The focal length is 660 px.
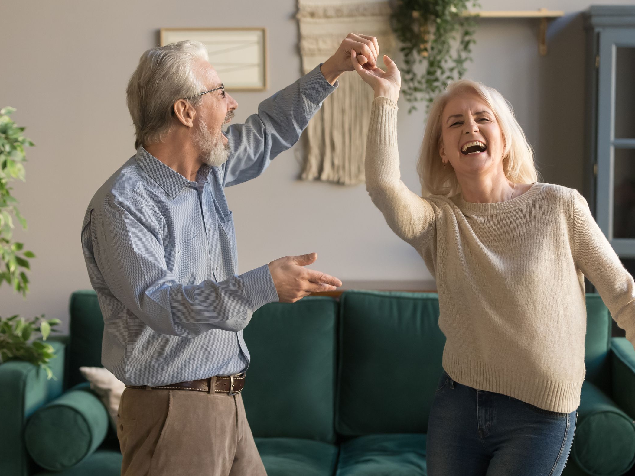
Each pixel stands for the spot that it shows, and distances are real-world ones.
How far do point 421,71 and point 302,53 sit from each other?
55 centimetres

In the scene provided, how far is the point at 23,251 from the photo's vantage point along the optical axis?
2.67 m

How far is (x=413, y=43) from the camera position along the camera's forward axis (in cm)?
294

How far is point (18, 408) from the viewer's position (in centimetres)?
226

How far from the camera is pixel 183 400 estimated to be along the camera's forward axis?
132cm

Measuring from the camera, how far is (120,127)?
10.3 feet

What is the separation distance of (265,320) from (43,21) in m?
1.77

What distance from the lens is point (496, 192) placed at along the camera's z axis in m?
1.39

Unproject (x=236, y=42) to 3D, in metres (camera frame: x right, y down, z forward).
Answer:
(-0.37, -0.89, 3.04)

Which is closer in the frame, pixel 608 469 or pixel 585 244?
pixel 585 244

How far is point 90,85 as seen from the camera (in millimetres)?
3118

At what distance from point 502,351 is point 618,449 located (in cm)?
110

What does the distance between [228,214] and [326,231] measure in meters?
1.61

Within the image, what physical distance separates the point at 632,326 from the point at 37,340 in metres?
2.06

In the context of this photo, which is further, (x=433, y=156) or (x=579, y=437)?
(x=579, y=437)

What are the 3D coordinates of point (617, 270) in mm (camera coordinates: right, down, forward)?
(592, 65, 1294)

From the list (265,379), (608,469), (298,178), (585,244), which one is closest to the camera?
(585,244)

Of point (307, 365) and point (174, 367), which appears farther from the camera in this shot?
point (307, 365)

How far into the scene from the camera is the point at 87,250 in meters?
1.33

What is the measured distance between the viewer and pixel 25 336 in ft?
7.80

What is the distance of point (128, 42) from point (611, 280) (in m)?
2.52

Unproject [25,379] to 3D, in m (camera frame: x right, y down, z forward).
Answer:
(-0.99, 0.48, 2.27)

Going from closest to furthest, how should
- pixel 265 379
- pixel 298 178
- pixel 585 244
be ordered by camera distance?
1. pixel 585 244
2. pixel 265 379
3. pixel 298 178
